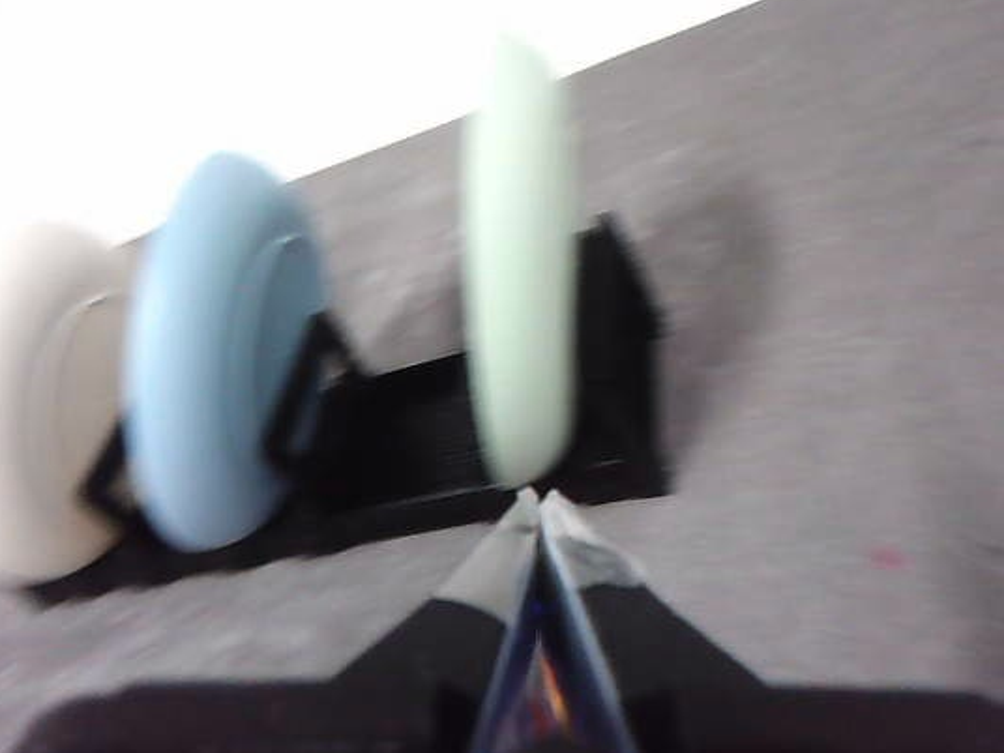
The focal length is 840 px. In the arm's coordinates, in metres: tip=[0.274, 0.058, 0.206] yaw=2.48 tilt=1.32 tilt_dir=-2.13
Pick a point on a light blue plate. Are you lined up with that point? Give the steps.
Light blue plate: pixel (229, 295)
Spot straight below the gripper: below the image
Offset right in the image ≈ -0.153 m
Offset up in the image ≈ 0.205 m
Image right, in the arm's axes = (cos(yaw), sin(yaw)) = (cos(2.48), sin(2.48)) = (-0.789, 0.614)
Image up, in the arm's axes = (-sin(yaw), cos(yaw)) = (-0.614, -0.789)
Move = offset right * image right + offset up * image up = -0.153 * (-0.789, 0.614) + 0.205 * (-0.614, -0.789) = (-0.005, -0.256) m
Goal = tip + move = (0.274, 0.058) + (-0.005, -0.256) = (0.269, -0.198) m
Distance to move = sqrt((-0.005)^2 + (-0.256)^2) = 0.256 m
Lined up (within 0.02 m)? 0.256 >= 0.02, so no
